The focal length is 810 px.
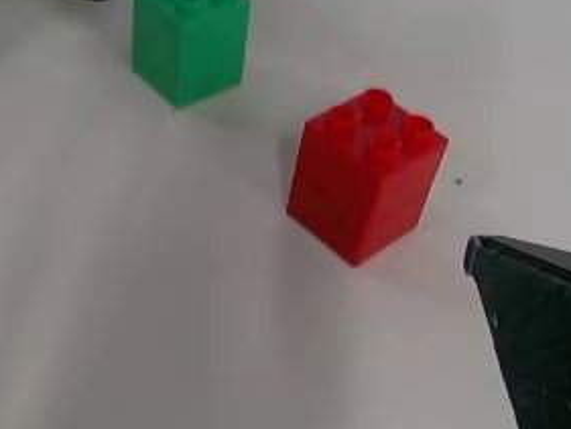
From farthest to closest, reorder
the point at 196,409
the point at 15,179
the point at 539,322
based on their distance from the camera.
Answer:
the point at 15,179, the point at 196,409, the point at 539,322

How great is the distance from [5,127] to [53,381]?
0.113 m

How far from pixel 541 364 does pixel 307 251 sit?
0.567 feet

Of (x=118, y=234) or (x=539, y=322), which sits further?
(x=118, y=234)

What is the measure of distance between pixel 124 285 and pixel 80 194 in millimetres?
43

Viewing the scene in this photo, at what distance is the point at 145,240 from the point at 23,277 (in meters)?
0.041

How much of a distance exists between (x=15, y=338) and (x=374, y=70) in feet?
0.623

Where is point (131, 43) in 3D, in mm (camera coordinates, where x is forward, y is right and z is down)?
(331, -65, -72)

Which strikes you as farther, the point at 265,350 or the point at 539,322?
the point at 265,350

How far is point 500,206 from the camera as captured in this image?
291mm

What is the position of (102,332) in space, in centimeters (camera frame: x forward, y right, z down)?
(22.8, -5.3, 3.4)

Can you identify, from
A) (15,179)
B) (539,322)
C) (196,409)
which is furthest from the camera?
(15,179)

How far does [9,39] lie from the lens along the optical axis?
1.052ft

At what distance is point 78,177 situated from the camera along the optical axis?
0.892ft

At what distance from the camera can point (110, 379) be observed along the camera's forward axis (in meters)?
0.218

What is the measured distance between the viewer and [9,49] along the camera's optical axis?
31.6cm

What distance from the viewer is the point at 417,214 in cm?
26.9

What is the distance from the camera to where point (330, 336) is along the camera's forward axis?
0.241 meters

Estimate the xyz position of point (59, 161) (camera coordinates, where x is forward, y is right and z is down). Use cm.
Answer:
(27.7, -8.0, -1.9)

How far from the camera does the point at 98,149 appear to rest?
284 millimetres

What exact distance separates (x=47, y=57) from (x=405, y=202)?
15.8cm

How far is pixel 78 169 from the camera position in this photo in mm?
275

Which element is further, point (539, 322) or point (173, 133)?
point (173, 133)
